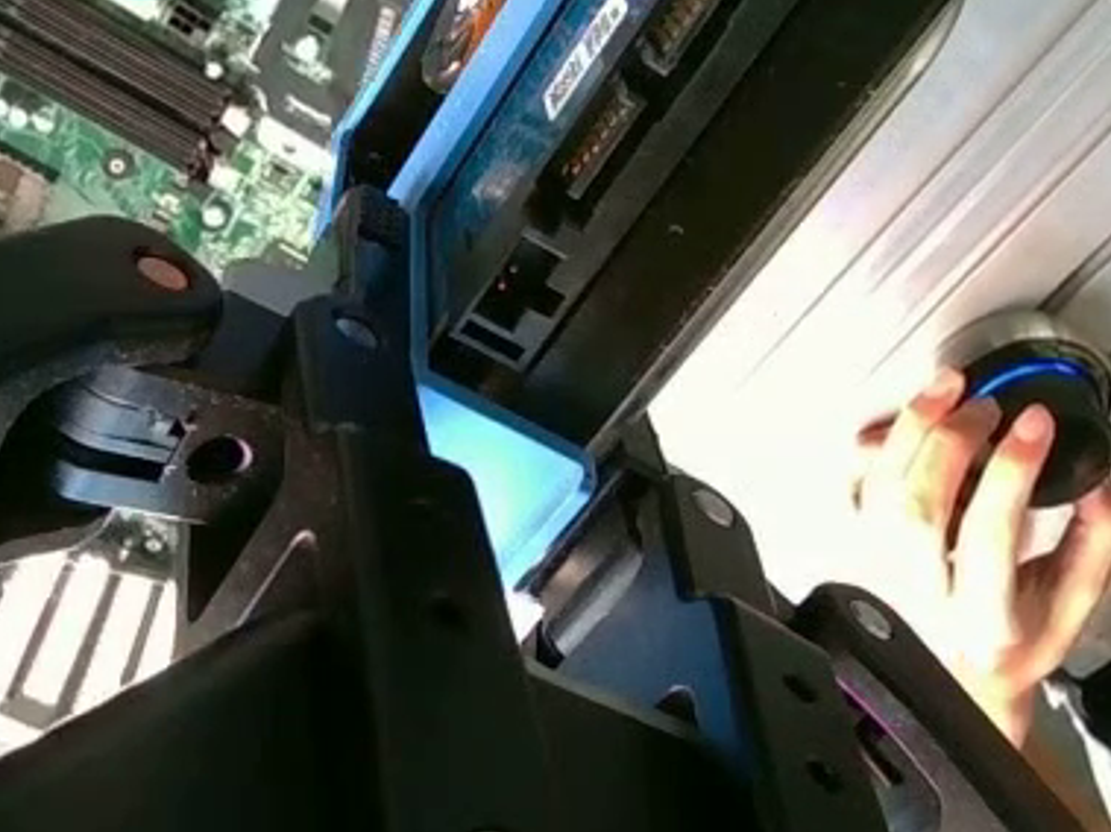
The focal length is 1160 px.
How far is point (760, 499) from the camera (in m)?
0.507
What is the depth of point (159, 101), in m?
0.402
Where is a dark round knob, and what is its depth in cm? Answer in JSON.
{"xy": [1018, 358], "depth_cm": 43.5}
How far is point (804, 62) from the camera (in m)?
0.113
